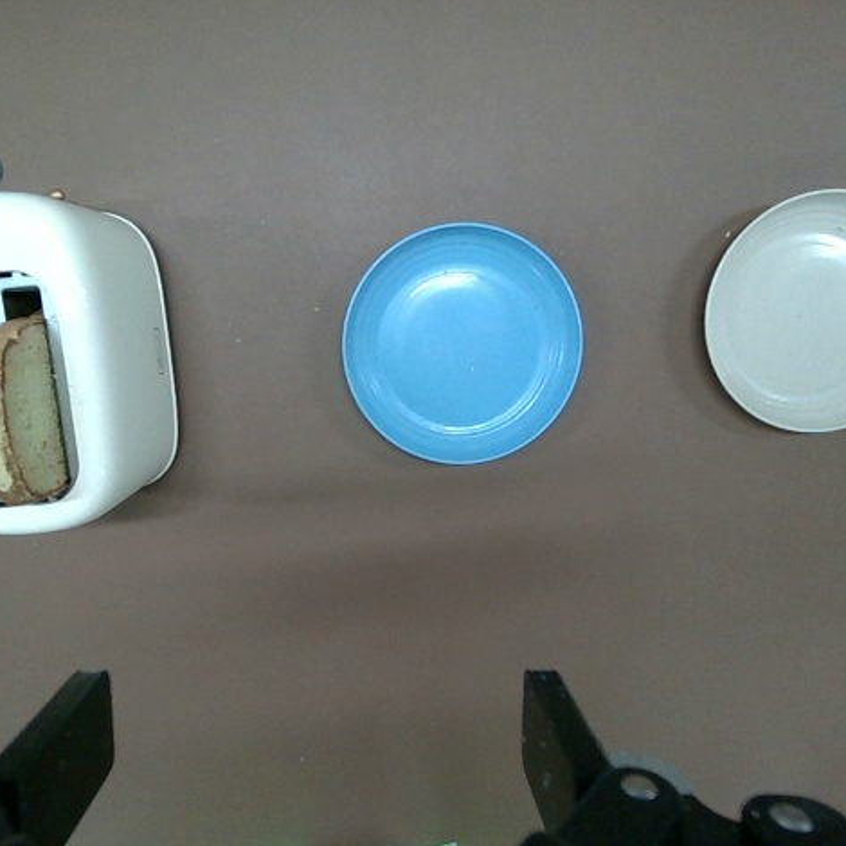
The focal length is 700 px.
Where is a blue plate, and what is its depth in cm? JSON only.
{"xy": [463, 323], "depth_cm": 59.3}
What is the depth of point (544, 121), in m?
0.571
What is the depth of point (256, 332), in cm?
60.2
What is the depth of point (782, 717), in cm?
65.3
